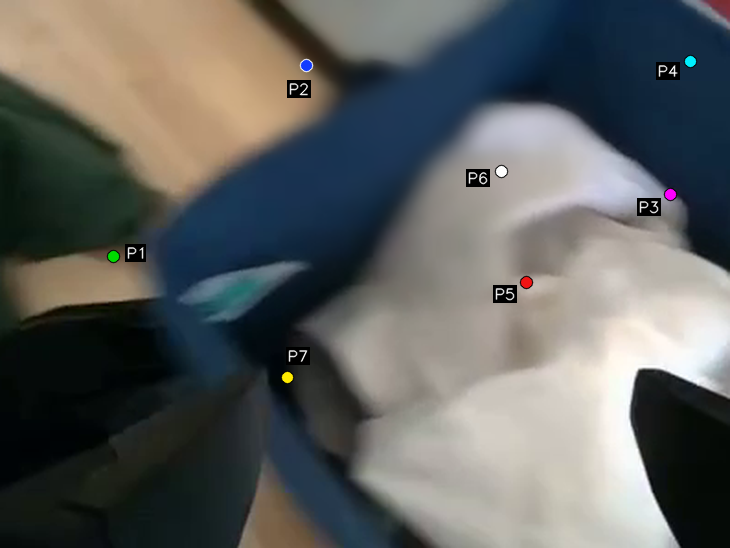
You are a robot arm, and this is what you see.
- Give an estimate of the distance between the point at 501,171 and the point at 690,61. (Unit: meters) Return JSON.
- {"estimate_m": 0.105}
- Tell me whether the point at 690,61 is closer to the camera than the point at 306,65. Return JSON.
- {"estimate": true}
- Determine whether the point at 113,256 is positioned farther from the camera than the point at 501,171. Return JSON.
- {"estimate": true}
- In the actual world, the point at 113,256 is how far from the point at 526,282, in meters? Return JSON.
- {"estimate_m": 0.326}
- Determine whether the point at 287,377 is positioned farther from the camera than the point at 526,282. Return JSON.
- {"estimate": true}
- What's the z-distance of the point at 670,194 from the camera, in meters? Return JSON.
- {"estimate_m": 0.325}
